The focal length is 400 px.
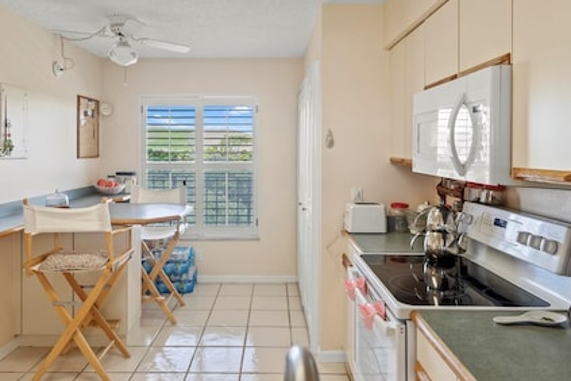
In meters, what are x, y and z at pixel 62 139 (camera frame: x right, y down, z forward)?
(-1.98, -0.45, 3.41)

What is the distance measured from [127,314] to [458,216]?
2286 mm

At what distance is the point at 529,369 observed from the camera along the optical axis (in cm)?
102

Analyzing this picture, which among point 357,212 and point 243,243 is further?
point 243,243

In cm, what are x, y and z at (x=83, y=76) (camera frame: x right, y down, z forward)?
(-199, -112, 373)

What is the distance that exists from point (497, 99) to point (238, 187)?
324cm

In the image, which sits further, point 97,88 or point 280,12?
point 97,88

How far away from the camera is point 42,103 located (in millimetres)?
3091

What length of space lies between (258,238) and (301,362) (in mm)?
3840

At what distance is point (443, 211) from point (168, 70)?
3.23 m

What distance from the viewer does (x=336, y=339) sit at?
2.77m

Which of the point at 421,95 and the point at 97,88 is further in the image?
the point at 97,88

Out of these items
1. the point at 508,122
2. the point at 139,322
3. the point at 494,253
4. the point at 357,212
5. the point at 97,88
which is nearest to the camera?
the point at 508,122

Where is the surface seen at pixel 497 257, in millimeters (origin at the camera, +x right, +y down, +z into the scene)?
(939, 289, 1841)

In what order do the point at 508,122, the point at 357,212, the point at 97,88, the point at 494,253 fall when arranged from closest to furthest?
the point at 508,122 → the point at 494,253 → the point at 357,212 → the point at 97,88

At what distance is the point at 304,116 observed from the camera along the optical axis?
341cm

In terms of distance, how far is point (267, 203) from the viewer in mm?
4294

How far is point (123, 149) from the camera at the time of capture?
4.24 m

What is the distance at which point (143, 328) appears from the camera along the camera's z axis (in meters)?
3.21

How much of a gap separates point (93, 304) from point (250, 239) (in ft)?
6.41

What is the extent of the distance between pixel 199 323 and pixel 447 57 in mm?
2714

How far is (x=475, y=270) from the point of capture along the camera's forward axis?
188 cm

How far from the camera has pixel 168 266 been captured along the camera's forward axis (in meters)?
3.91
